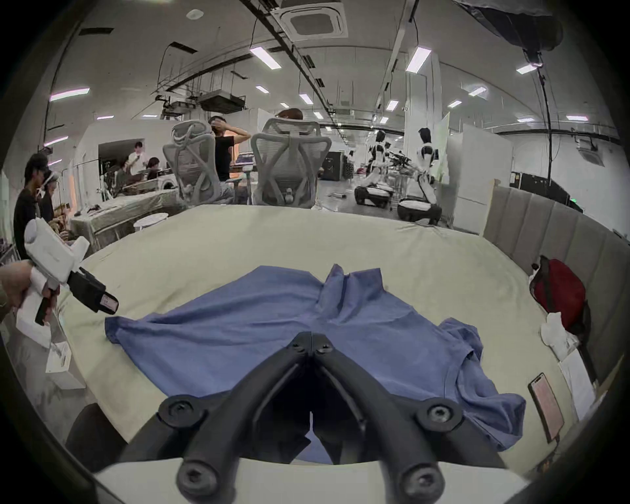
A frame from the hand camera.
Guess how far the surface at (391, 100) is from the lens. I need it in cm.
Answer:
Roughly 468.5 centimetres
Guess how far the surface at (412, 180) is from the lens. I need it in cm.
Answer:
Roughly 310.6 centimetres
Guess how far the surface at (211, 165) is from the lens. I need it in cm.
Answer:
Roughly 121.4 centimetres
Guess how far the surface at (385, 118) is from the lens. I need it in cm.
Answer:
Roughly 590.3 centimetres
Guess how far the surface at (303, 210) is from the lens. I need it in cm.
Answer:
Roughly 106.0 centimetres
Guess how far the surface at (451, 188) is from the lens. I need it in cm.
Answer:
Roughly 250.3 centimetres
